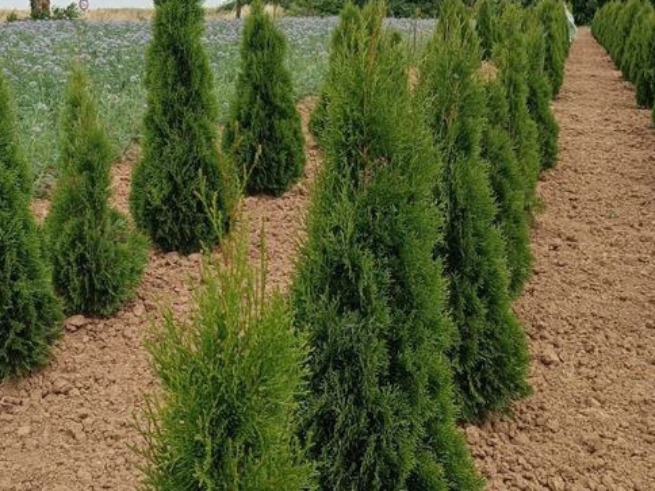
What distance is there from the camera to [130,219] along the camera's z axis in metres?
6.48

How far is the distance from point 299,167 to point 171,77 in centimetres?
196

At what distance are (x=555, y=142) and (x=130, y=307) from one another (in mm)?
6597

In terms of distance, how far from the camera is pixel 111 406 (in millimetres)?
4452

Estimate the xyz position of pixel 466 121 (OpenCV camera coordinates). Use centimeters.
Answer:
(70, -64, 438)

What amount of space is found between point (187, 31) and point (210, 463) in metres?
4.85

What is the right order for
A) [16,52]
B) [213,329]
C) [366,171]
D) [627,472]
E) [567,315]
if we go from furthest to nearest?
1. [16,52]
2. [567,315]
3. [627,472]
4. [366,171]
5. [213,329]

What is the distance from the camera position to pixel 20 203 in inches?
172

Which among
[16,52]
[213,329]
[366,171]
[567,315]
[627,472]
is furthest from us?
[16,52]

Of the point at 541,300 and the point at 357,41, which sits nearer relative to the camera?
the point at 357,41

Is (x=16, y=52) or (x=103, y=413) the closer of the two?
(x=103, y=413)

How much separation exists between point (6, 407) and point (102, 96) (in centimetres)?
598

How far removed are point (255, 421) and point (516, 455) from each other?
8.62 feet

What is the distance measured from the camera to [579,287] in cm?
677

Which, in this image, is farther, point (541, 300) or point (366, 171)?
point (541, 300)

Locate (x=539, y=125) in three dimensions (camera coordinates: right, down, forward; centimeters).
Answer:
(247, -143, 1025)

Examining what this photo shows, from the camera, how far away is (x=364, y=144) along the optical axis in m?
3.03

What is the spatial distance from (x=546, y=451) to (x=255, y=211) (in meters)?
3.53

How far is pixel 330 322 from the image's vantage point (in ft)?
9.89

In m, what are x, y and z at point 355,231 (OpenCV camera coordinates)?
(0.09, -0.05, 3.02)

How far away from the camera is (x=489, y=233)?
433cm

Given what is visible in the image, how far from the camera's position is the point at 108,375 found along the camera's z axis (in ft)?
15.6

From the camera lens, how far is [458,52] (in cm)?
458
